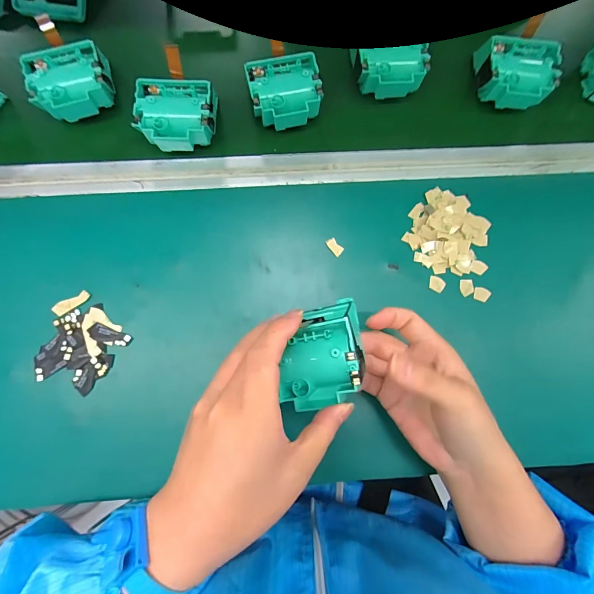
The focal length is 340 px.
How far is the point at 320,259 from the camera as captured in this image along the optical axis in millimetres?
349

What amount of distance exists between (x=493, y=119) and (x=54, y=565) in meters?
0.552

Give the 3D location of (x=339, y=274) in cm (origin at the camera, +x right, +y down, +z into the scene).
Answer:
(4.4, -2.4, 34.8)

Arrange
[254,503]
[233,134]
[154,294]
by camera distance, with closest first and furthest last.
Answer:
[254,503] < [154,294] < [233,134]

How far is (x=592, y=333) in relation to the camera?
0.515 m

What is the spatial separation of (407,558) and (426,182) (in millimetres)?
346

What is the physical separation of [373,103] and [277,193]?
152 mm

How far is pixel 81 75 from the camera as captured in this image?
0.347 meters

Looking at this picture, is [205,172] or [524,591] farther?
[205,172]

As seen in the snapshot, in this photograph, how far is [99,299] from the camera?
33.4 centimetres

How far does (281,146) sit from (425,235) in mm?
187

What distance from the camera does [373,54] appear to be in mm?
353

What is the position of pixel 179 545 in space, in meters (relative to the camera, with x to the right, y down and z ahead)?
(-0.066, 0.140, 0.189)

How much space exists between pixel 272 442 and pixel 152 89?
363 millimetres

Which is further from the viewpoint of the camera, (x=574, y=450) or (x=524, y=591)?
(x=574, y=450)

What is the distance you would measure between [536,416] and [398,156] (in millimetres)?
549

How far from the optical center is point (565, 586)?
0.226m

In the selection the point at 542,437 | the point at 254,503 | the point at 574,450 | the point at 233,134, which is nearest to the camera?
the point at 254,503

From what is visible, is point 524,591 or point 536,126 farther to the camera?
point 536,126

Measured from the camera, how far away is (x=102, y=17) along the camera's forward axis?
0.405m

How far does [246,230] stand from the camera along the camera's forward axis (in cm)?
35.0

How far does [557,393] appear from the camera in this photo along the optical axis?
1.868 feet

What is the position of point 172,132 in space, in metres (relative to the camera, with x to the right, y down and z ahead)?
(-0.126, -0.166, 0.341)
